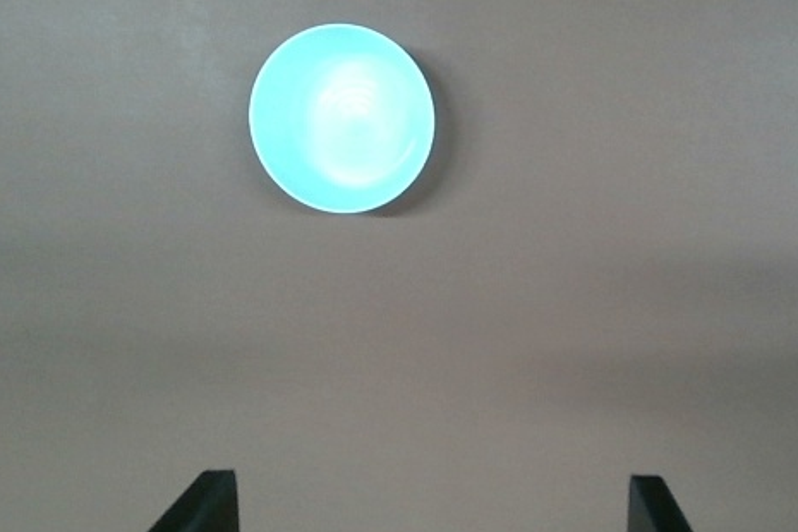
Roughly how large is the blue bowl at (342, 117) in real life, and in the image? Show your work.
True size: about 12.5 cm
Edges: (341, 24), (341, 213)
Size in pixels = 213 - 24 = 189 px
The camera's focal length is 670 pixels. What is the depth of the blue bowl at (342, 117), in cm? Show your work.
Depth = focal length * true size / size in pixels = 670 * 12.5 / 189 = 44.3 cm
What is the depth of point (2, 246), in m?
0.496
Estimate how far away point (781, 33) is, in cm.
45.3
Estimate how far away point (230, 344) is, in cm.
50.2
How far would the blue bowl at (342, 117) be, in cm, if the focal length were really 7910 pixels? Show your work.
Depth = focal length * true size / size in pixels = 7910 * 12.5 / 189 = 523.1 cm
